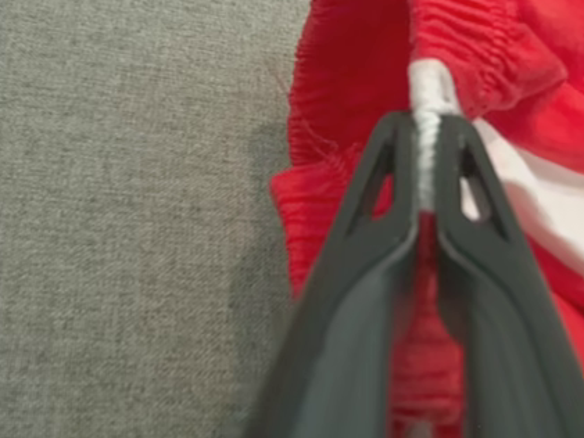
### How much is the distance from the point at [484, 258] to the point at [58, 239] (cm)?
10.6 cm or so.

### How much is the distance from the point at [523, 18] to the point at [95, 257] (cm)?
10.6 cm or so.

### How much is the distance from the point at [339, 117] to the point at [178, 254] (cm)?
4.8 cm or so.

### Which of the point at [95, 257] or the point at [484, 258] is the shorter distance from the camera?
The point at [484, 258] is nearer.

### Which one is closer to the lens, the point at [523, 18] or the point at [115, 76], in this image?
Going with the point at [523, 18].

### Quick one: depth of the point at [58, 239] (cm)?
Somewhere near 15.7 cm.

### Looking at this photo, what's the depth of the point at [178, 254] (cm)?
Estimated at 16.2 cm.

### So how far away from us is the point at [339, 117] in this picture (cm)?
Roughly 15.8 cm from the viewpoint.

